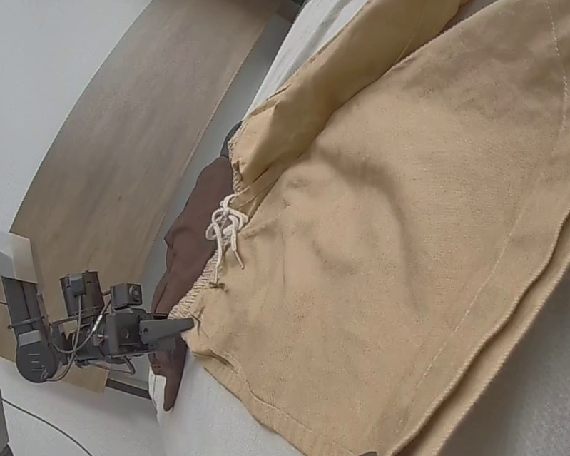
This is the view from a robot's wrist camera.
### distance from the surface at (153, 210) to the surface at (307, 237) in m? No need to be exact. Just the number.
0.90

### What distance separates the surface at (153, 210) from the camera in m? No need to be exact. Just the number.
1.07

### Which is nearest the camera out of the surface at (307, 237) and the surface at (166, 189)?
surface at (307, 237)

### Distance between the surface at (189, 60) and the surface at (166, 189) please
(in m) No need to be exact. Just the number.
0.45

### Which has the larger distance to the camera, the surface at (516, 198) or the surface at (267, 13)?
surface at (267, 13)

